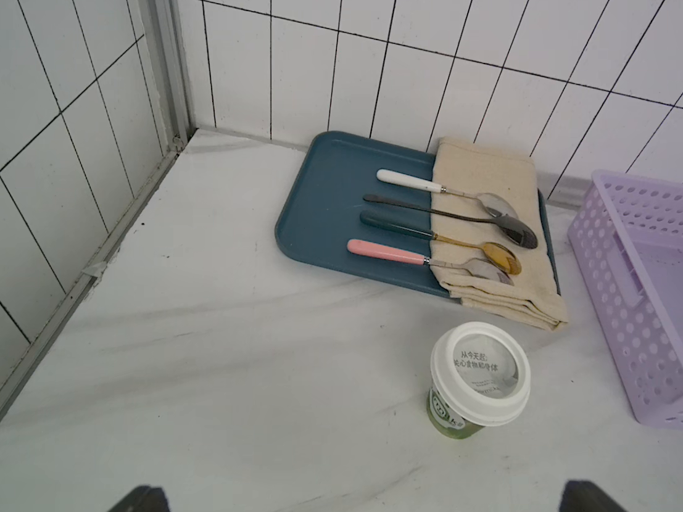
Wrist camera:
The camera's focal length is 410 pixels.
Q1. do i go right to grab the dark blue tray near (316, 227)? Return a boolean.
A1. false

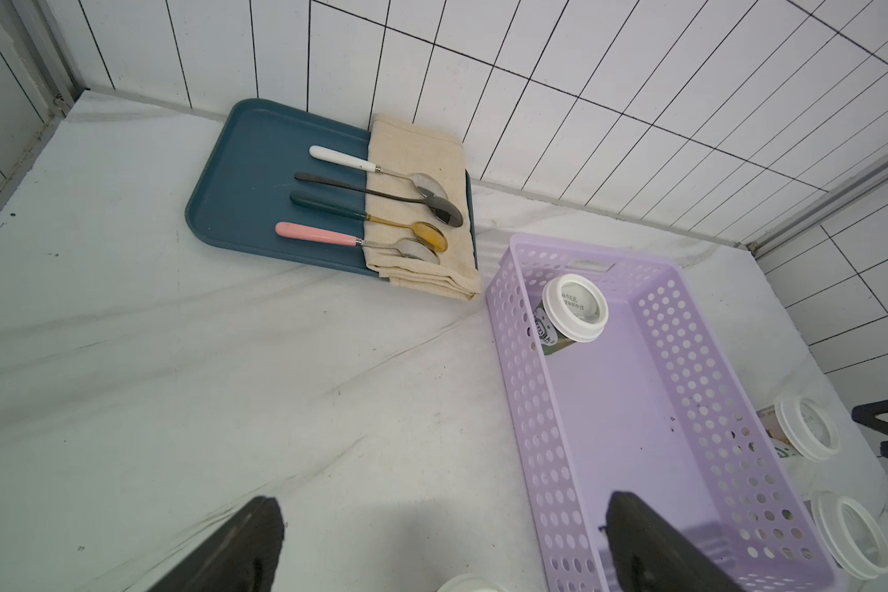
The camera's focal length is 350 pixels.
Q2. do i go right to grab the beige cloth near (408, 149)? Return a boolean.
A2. false

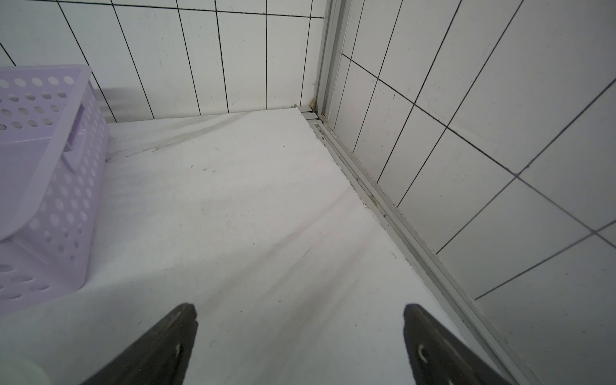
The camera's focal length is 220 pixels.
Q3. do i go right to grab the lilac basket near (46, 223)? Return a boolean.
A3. false

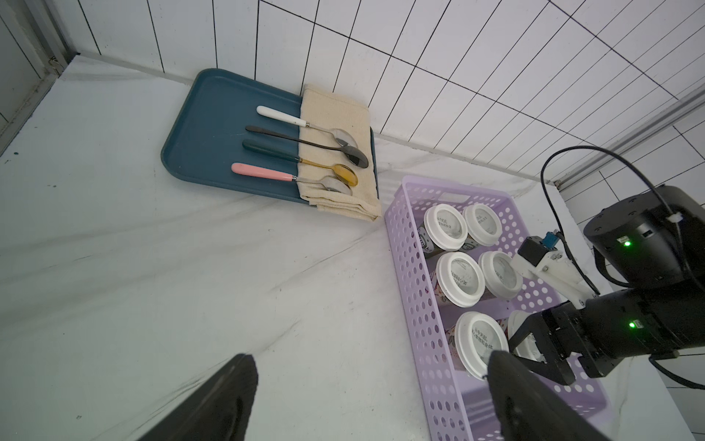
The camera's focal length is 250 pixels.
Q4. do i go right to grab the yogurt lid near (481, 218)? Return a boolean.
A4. true

